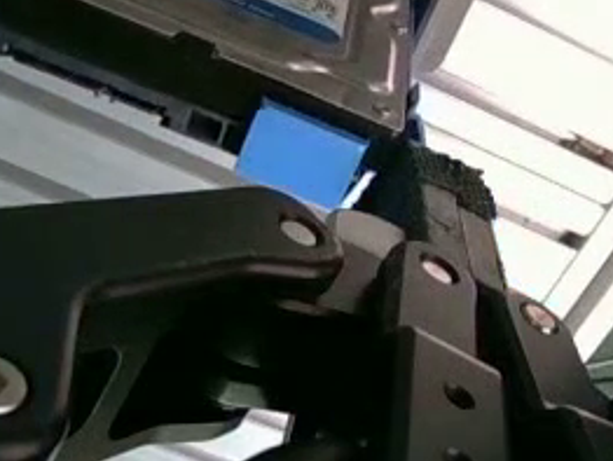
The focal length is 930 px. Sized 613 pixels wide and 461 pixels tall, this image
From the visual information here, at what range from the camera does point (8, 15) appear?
21.0 centimetres

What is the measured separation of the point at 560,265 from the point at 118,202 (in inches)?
13.30

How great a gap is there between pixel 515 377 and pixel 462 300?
0.012 m

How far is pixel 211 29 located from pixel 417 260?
11.6 centimetres

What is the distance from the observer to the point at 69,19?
0.688ft

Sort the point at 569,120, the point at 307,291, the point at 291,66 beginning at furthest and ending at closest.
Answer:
the point at 569,120, the point at 291,66, the point at 307,291

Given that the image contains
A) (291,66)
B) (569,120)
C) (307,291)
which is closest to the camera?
(307,291)

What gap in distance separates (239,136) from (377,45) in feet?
0.181

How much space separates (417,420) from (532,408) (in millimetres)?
26

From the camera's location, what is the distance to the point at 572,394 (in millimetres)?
110

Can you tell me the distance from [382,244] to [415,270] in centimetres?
1.6

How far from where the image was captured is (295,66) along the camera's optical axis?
22.0 cm

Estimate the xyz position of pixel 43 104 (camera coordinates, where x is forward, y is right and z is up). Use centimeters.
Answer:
(39.5, -10.9, 5.2)

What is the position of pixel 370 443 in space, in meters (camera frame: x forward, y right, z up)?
(0.089, 0.006, -0.020)

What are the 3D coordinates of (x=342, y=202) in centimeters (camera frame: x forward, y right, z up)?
(22.6, 0.9, 0.7)

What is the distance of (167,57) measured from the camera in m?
0.212

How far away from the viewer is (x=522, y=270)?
1.357ft

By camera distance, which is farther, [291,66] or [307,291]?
[291,66]

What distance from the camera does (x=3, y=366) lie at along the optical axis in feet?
0.247

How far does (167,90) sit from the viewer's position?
0.216 metres

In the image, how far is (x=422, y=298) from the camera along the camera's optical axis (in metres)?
0.112
